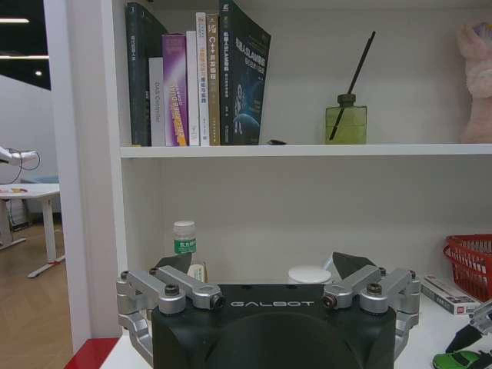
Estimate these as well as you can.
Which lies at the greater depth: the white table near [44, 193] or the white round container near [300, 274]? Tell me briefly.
The white table, I'd say.
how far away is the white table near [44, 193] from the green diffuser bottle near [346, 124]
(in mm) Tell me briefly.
Somewhere around 3029 mm.
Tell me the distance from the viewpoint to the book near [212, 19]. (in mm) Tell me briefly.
It's about 536 mm away.
